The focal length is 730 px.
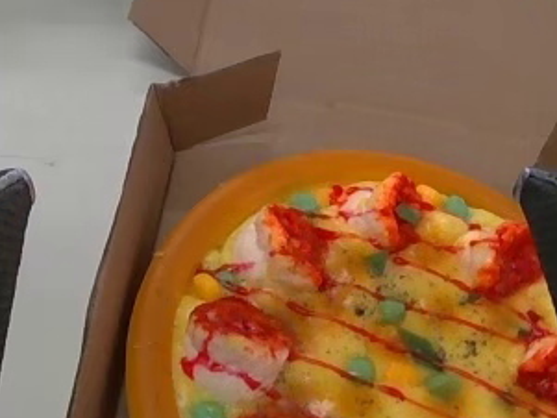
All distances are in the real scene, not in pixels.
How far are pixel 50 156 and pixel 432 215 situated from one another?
0.483 ft

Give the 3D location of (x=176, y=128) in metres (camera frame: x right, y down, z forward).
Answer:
(-0.040, -0.031, 0.277)

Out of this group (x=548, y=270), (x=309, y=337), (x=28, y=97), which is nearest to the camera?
(x=548, y=270)

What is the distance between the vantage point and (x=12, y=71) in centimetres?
30.1

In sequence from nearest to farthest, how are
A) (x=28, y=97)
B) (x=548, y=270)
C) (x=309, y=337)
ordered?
(x=548, y=270), (x=309, y=337), (x=28, y=97)

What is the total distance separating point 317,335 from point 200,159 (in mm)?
97

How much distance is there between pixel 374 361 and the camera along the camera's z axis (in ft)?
0.72

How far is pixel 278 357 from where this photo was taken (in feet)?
0.70

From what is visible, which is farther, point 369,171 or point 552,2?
point 552,2

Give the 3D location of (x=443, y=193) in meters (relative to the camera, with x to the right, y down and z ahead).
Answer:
(0.057, -0.006, 0.260)

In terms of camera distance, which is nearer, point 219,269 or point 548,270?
point 548,270

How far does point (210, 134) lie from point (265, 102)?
2.6 cm

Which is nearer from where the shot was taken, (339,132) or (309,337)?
(309,337)

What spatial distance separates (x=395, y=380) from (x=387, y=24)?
0.19 metres

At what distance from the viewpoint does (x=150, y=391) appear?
0.701ft

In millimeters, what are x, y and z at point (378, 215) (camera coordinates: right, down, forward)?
(32, 2, 244)

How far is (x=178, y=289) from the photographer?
0.23 metres

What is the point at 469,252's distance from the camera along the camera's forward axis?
0.781 ft

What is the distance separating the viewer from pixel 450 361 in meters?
0.22

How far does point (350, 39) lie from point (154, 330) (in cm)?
17.6

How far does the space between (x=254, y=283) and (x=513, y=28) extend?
20.5cm

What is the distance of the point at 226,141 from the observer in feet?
0.97

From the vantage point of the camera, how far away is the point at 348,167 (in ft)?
0.87
